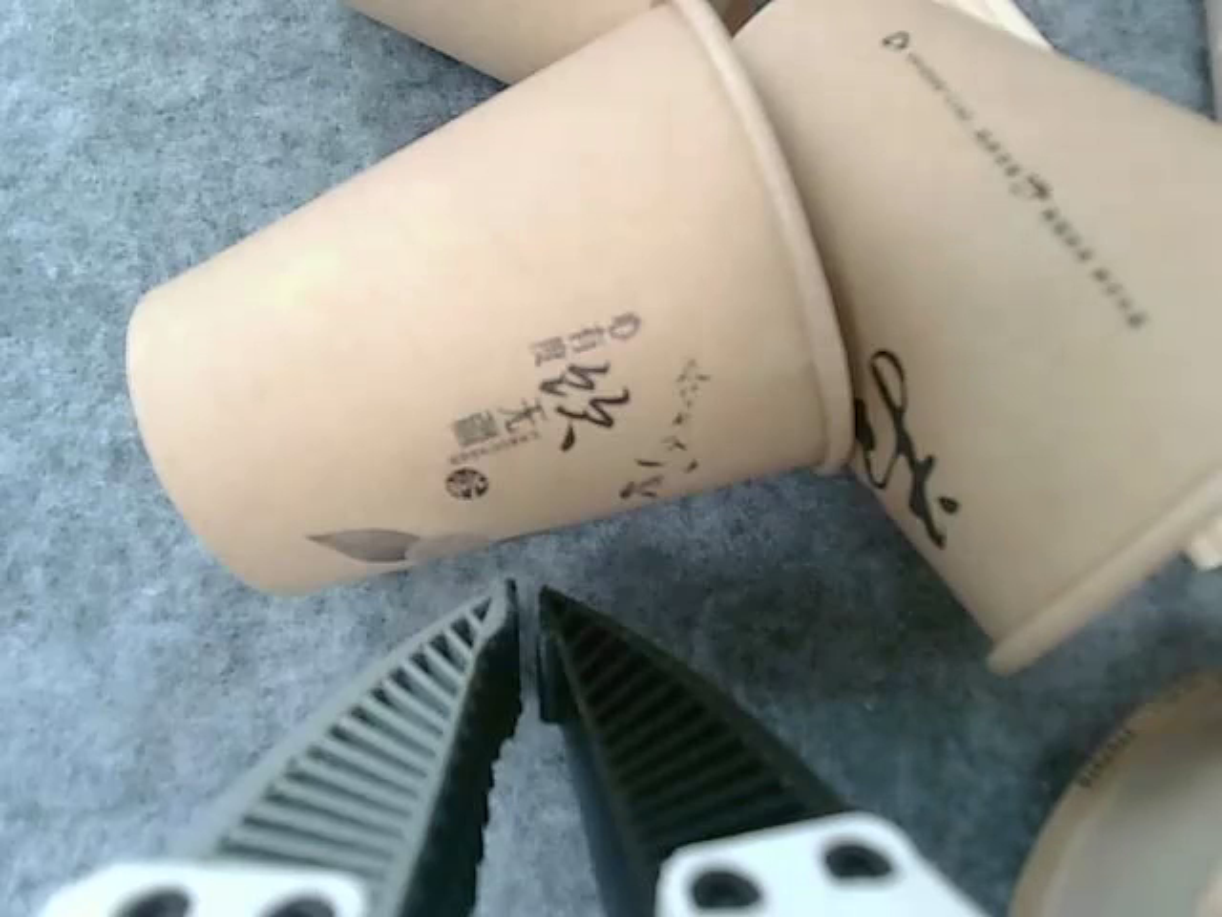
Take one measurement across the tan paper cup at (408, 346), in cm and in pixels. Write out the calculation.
True span ≈ 9.0 cm
Edge pixels: (144, 432), (803, 218)
Apparent span = √((803 − 144)² + (432 − 218)²) = 693 px
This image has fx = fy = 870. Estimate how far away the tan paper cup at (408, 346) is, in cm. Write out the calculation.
Depth = focal length × true span / apparent span = 870 × 9.0 / 693 = 11.3 cm
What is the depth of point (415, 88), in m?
0.17
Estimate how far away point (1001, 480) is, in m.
0.09
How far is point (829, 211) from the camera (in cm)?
10.2
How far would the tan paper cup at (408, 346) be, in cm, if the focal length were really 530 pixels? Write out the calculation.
Depth = focal length × true span / apparent span = 530 × 9.0 / 693 = 6.9 cm
